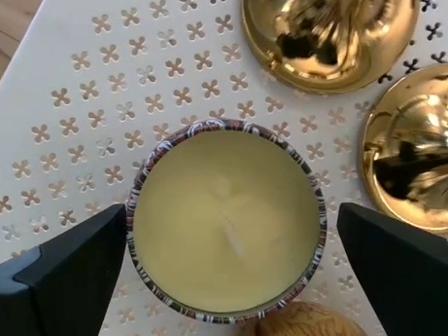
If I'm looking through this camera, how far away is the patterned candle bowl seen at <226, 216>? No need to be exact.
Approximately 0.10 m
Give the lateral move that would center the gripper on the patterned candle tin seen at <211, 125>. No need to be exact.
0.01 m to the left
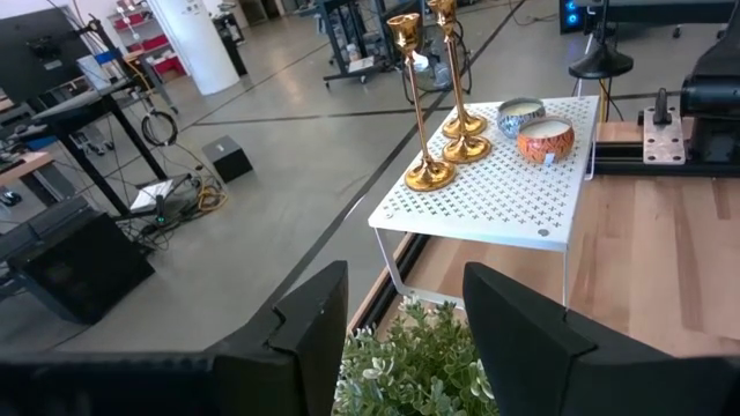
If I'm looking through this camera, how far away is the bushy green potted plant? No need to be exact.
Approximately 0.26 m
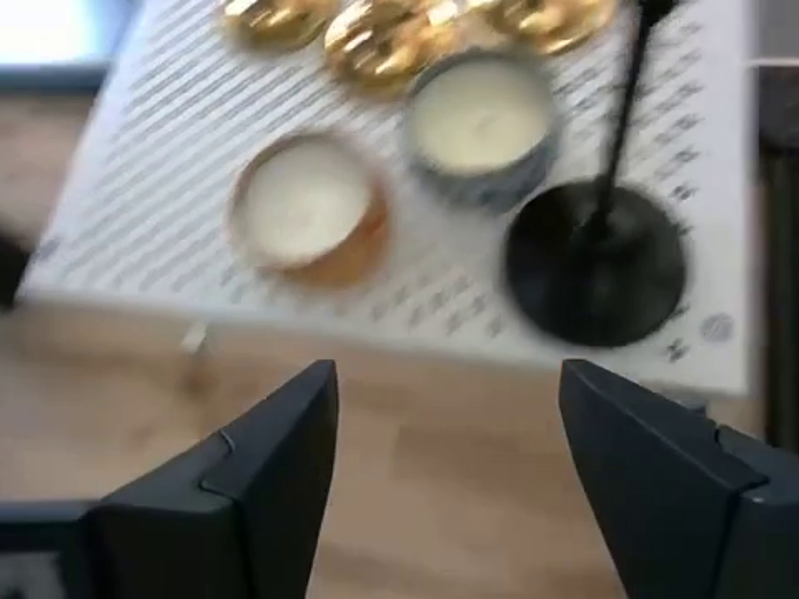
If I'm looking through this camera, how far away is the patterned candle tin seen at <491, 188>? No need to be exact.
Approximately 0.20 m
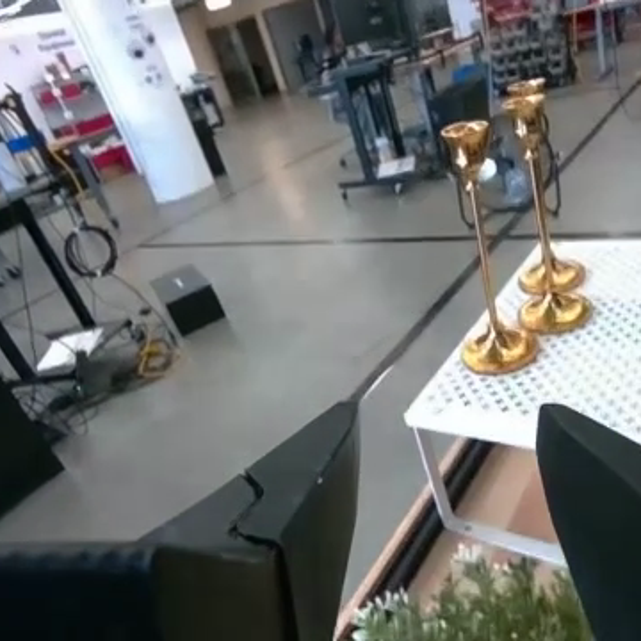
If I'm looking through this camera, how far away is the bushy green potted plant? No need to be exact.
Approximately 0.27 m
